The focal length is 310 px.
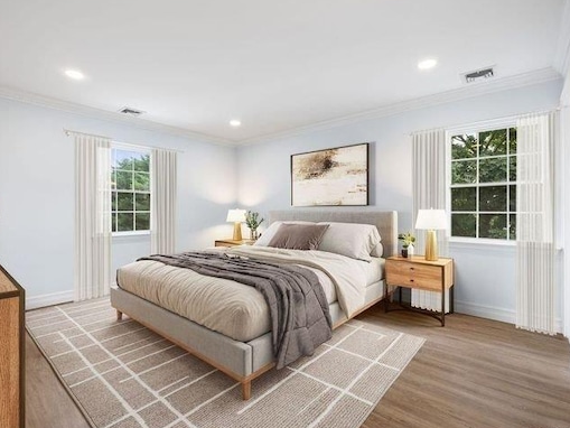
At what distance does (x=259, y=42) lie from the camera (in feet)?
8.27

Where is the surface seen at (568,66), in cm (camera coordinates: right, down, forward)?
(246, -129, 292)

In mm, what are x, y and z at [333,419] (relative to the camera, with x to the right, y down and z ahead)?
(271, 1195, 1884)

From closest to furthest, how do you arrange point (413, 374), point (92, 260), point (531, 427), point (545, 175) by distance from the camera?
point (531, 427)
point (413, 374)
point (545, 175)
point (92, 260)

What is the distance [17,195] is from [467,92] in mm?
5288

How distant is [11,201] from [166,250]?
2078mm

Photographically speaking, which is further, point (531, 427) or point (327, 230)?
point (327, 230)

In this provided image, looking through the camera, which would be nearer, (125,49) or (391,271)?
(125,49)

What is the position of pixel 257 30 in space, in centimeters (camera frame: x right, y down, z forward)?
(-22, -141, 236)

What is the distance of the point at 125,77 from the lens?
3.06 m

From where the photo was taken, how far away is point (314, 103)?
13.2 feet

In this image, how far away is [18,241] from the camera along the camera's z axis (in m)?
3.42

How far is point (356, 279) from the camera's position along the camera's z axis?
3187mm

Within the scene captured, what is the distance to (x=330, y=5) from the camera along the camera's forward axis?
6.87 feet

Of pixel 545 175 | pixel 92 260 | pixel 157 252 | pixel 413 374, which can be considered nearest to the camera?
pixel 413 374

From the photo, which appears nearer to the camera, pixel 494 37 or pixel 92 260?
pixel 494 37

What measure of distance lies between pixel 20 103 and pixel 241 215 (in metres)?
3.41

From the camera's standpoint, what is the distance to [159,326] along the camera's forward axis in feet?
8.63

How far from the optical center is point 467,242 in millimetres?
3790

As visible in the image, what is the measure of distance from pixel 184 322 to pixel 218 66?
231cm

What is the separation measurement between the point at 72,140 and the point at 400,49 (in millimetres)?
3936

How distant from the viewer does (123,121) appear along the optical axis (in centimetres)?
434

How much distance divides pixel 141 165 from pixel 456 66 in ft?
13.9
